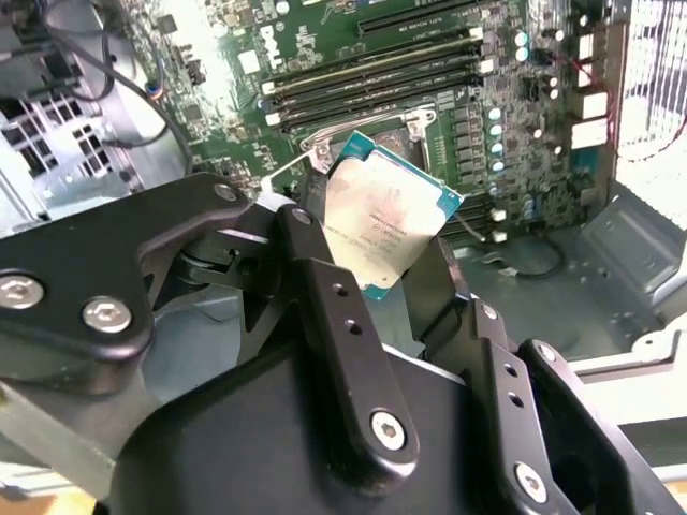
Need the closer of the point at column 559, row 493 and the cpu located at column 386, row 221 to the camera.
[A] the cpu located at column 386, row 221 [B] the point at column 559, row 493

B

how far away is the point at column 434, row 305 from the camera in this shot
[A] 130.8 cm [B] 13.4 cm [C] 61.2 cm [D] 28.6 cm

B

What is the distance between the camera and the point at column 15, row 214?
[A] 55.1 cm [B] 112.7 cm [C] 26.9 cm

C

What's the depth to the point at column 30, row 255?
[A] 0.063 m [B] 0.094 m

A

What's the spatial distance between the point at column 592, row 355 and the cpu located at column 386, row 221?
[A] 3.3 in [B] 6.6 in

B

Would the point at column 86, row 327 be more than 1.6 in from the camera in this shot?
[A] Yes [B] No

A

